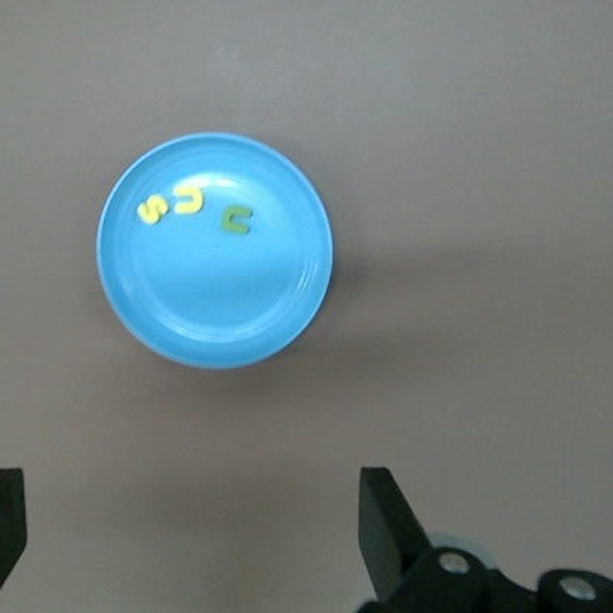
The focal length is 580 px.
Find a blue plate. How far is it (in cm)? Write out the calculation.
Pixel: (214, 238)
Opposite edges: (98, 250), (331, 250)
Span in pixels = 331 − 98 = 233 px
True span ≈ 19.6 cm
Depth = focal length × true span ÷ span in pixels = 580 × 19.6 ÷ 233 = 48.8 cm
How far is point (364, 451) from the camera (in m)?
0.52
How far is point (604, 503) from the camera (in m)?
0.51
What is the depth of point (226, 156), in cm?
47.6
